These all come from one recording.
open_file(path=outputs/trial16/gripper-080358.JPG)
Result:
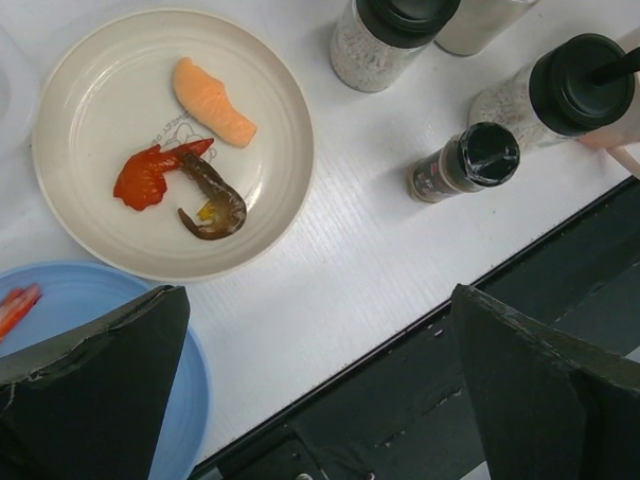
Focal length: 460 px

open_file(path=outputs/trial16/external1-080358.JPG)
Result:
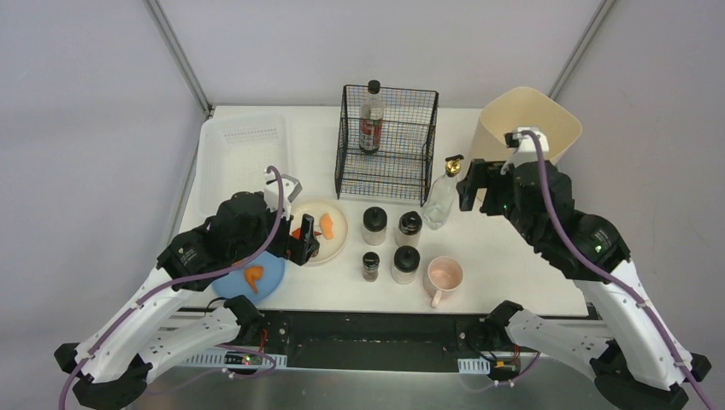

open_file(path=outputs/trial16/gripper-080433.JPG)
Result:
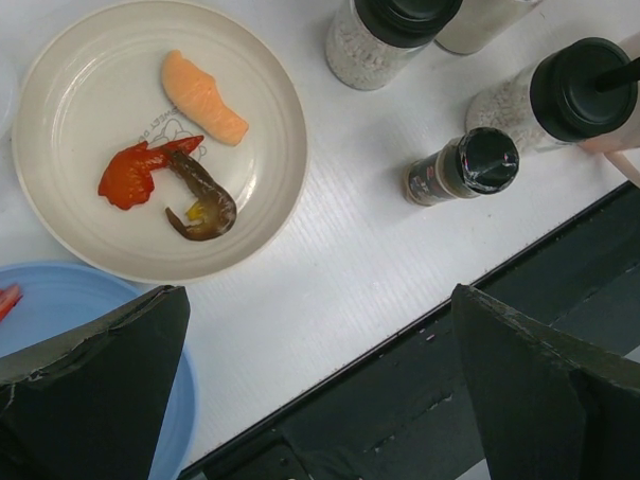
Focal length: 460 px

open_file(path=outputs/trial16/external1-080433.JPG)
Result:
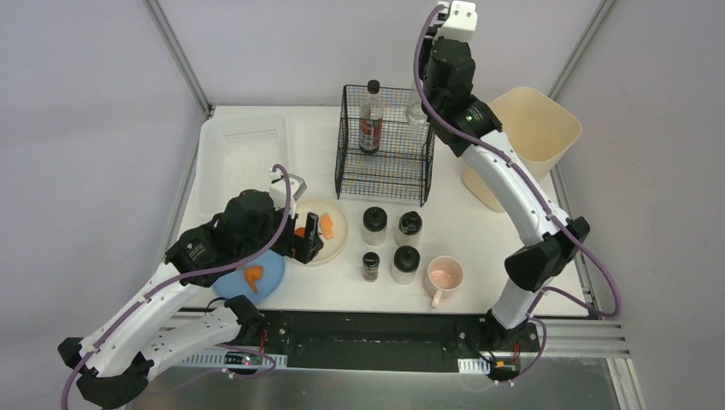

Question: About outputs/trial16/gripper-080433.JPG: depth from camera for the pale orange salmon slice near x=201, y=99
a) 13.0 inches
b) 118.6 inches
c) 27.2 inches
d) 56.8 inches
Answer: a) 13.0 inches

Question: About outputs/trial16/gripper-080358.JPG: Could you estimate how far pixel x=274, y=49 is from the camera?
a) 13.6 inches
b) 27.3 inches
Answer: a) 13.6 inches

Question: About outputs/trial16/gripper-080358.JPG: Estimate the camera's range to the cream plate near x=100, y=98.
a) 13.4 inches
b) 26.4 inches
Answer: a) 13.4 inches

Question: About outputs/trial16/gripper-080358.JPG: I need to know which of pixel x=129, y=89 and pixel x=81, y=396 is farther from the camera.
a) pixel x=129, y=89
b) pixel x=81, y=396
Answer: a) pixel x=129, y=89

